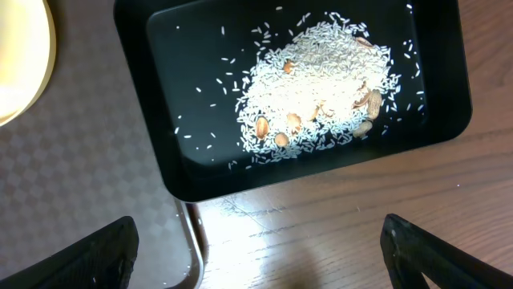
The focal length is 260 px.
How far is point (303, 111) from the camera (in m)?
0.253
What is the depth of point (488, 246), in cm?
28.0
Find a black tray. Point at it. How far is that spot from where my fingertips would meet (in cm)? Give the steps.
Where the fingertips would meet: pixel (253, 239), depth ≈ 9.5 cm
Black tray: pixel (160, 120), depth ≈ 24.2 cm
Ahead = object depth - fingertip depth = 24.2 - 9.5 = 14.7 cm
Right of the fingertips ≈ -8.7 cm
Down from the fingertips ≈ -5.6 cm
Distance = √(ahead² + right² + down²) = √(14.7² + (-8.7)² + (-5.6)²) = 18.0 cm
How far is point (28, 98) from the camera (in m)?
0.245
